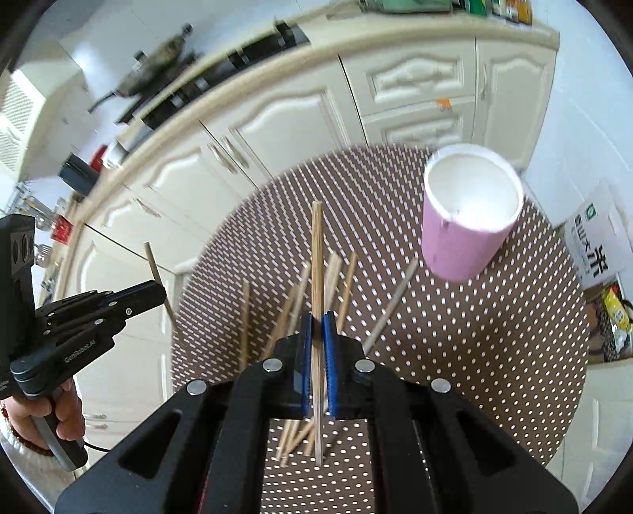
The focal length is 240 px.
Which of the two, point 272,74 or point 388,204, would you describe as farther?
point 272,74

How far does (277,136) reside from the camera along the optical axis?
0.630 m

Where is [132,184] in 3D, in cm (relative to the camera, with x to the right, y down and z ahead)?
(-64.3, -25.8, 65.3)

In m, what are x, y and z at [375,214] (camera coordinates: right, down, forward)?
(0.071, -0.052, 0.281)

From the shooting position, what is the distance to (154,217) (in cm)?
82.7

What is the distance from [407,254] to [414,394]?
20.0 cm

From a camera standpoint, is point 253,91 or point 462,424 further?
point 253,91

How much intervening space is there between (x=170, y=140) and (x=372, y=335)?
709 millimetres

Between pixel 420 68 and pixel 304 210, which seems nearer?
pixel 304 210

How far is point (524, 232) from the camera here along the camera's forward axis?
201 mm

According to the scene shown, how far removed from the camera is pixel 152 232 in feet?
2.991

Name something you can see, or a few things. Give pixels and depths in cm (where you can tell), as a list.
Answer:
- hob (205, 84): 51.3 cm
- pink cup (467, 222)

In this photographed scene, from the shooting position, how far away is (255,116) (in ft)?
1.828

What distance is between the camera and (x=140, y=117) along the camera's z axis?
0.550m

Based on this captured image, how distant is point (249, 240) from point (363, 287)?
0.570ft

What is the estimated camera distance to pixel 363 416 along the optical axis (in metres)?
0.063

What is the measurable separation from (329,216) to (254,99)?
43.9 centimetres

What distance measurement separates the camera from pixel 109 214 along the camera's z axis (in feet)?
2.427
